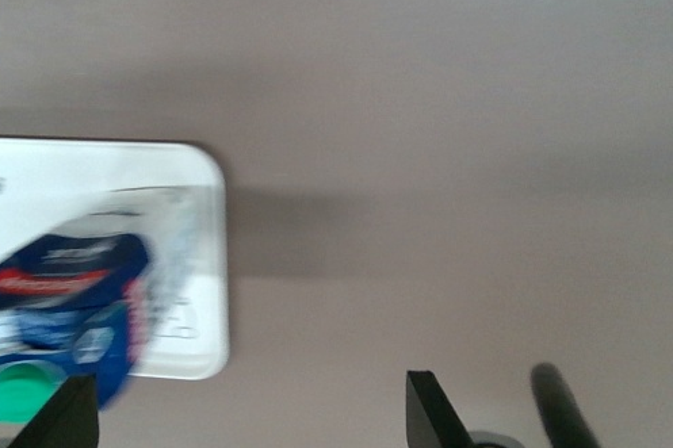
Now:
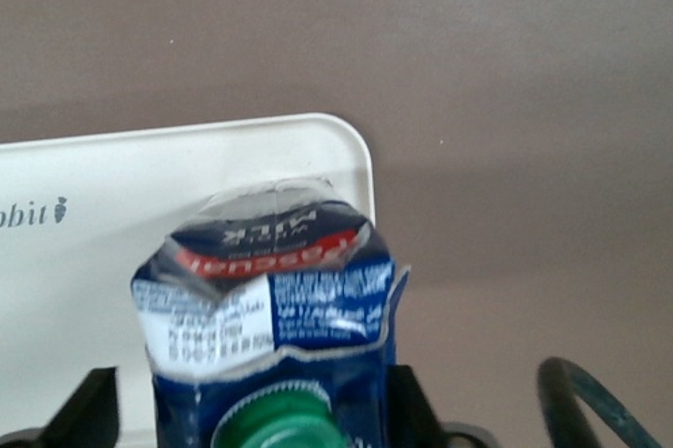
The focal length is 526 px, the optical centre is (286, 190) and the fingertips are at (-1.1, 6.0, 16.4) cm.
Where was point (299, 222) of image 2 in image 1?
[100, 251]
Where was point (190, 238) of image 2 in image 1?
[28, 253]
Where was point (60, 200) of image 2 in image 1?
out of view
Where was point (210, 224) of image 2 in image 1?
[49, 238]
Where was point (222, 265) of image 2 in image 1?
[30, 282]
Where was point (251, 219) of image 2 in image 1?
[76, 239]
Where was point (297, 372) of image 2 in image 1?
[25, 356]
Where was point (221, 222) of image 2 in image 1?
[57, 238]
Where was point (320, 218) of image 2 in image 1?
[113, 251]
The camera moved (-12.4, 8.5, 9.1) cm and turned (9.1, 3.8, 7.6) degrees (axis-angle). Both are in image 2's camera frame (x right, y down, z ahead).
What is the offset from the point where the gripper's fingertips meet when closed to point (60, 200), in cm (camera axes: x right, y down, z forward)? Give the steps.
Same point in image 1: out of view, so can't triangulate
Depth ≈ 31.8 cm
Right of the camera ≈ -13.8 cm
Down from the camera ≈ 0.7 cm
From the fingertips = (right, down, depth) - fingertips = (-13.8, 0.7, 31.8) - (-1.1, 6.0, 16.4) = (-12.7, -5.3, 15.4) cm
If I closed now, would that point be between the fingertips? no
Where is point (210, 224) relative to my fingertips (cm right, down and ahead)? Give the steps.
Same point in image 1: (49, 238)
Lens distortion: small
Without the rotation = (49, 238) rotated by (-9.1, -3.8, -7.6) degrees = (12, 363)
Parallax in x = 12 - 210 = -198 px
Pixels from centre = 12 - 286 = -274 px
Depth = (focal length * move right - pixels from centre * move ahead) / parallax = (526 * (-12.4) - (-274) * 9.1) / (-198) = (-6522.4 - (-2493.4)) / (-198) = -4029 / (-198) = 20.3 cm
Right of the camera = (x - centre x) * depth / focal length = (210 - 286) * 20.3 / 526 = -2.9 cm
Down from the camera = (y - centre y) * depth / focal length = (224 - 190) * 20.3 / 526 = 1.3 cm
From the fingertips = (right, down, depth) - fingertips = (-2.9, 1.3, 20.3) - (-1.1, 6.0, 16.4) = (-1.8, -4.7, 3.9) cm
If I closed now, would that point be between the fingertips? no
